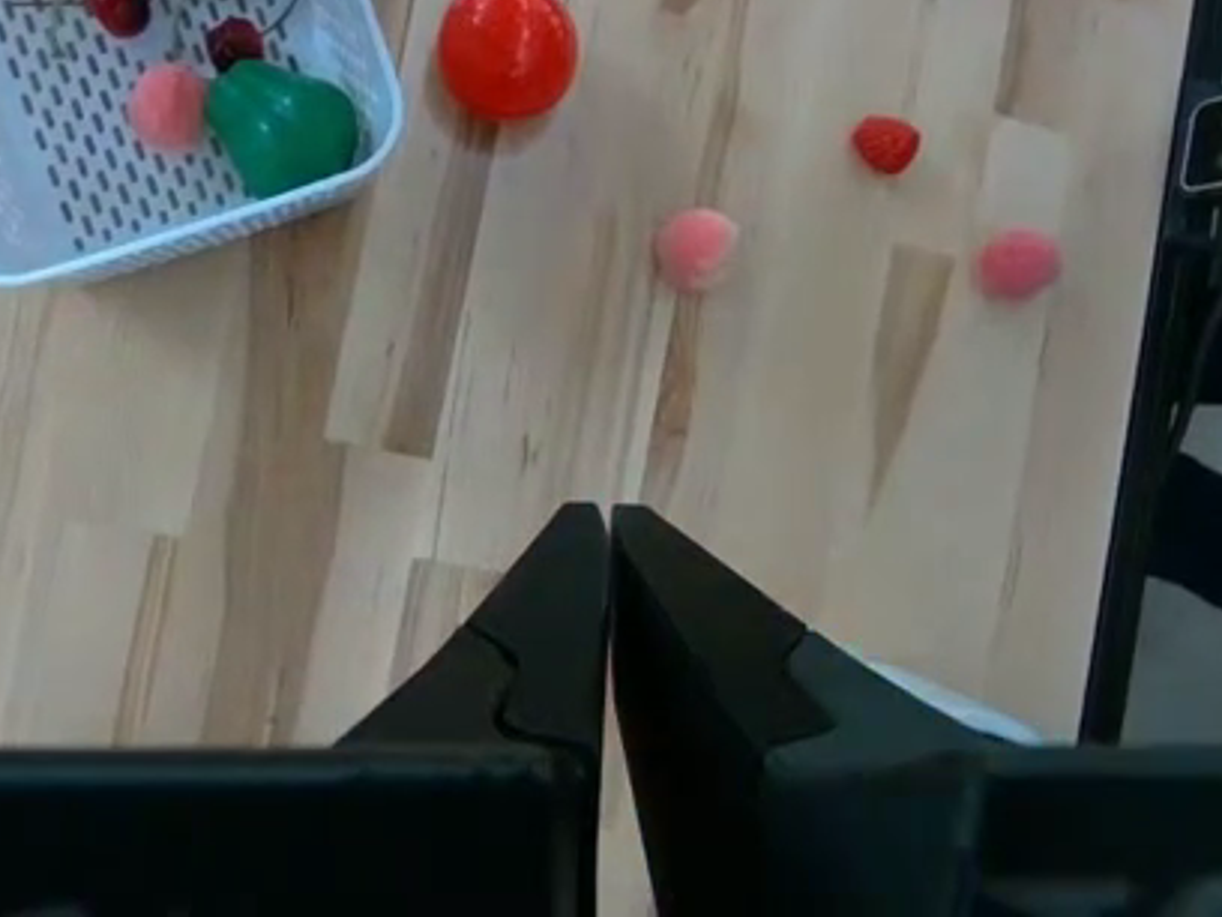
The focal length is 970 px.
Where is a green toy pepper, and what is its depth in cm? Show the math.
Location: (283, 121)
Edges: (221, 140), (346, 99)
Size in the image = sqrt((346 - 221)^2 + (140 - 99)^2) = 132 px
Real size: about 4.8 cm
Depth = focal length * real size / size in the image = 970 * 4.8 / 132 = 35.3 cm
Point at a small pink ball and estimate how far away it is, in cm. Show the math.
Location: (172, 91)
Edges: (166, 64), (166, 151)
Size in the image = 151 - 64 = 87 px
Real size: about 3.1 cm
Depth = focal length * real size / size in the image = 970 * 3.1 / 87 = 34.6 cm
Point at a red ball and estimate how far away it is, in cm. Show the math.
Location: (510, 37)
Edges: (438, 47), (576, 47)
Size in the image = 576 - 438 = 138 px
Real size: about 5.3 cm
Depth = focal length * real size / size in the image = 970 * 5.3 / 138 = 37.3 cm
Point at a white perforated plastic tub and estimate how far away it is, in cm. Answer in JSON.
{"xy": [43, 199], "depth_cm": 36.3}
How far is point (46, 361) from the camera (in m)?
0.365
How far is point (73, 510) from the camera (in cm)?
36.6
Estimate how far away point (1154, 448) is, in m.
0.453
